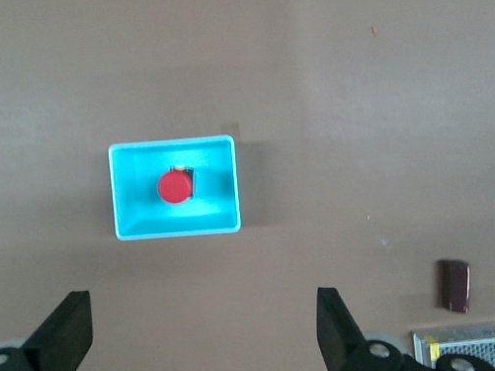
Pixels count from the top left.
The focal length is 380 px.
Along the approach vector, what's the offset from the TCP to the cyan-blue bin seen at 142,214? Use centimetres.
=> The along-axis distance from the fingertips to the cyan-blue bin seen at 142,214 works out to 34.0 centimetres.
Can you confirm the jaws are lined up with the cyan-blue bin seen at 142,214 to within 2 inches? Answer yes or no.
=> no
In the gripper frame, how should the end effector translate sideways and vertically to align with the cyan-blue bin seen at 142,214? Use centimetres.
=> The alignment correction needed for the cyan-blue bin seen at 142,214 in the gripper frame is 10.6 centimetres left and 4.8 centimetres down.
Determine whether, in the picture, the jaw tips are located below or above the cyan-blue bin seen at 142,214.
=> The jaw tips appear below the cyan-blue bin seen at 142,214 in the picture.
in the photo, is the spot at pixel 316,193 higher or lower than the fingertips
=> The spot at pixel 316,193 is higher in the photo.
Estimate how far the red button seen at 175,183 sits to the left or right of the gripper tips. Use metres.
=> For the fingers to line up with the red button seen at 175,183, the hand should shift 0.051 metres left.
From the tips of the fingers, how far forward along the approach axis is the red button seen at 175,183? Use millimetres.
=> Along the tool axis, the red button seen at 175,183 sits beyond the tool tip by 265 millimetres.
